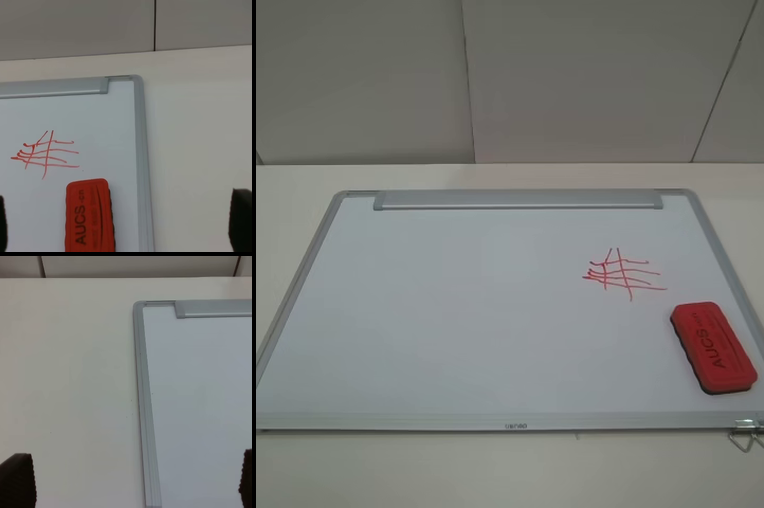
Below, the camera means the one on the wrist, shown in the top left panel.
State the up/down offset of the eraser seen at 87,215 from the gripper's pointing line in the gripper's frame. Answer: down 17.9 centimetres
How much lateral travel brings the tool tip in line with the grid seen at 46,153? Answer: left 8.9 centimetres
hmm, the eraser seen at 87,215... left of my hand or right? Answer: left
